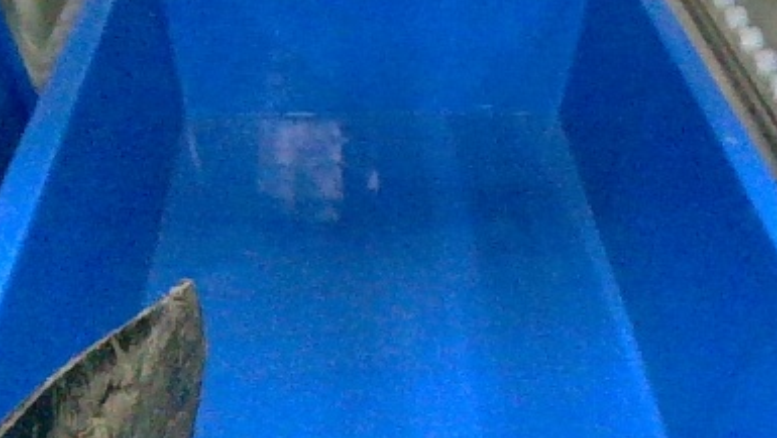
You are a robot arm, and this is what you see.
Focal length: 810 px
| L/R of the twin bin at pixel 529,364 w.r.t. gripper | Right. |
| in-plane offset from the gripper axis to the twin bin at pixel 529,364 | 36 mm to the right / 300 mm down. |
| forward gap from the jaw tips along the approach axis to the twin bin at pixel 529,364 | 283 mm. |
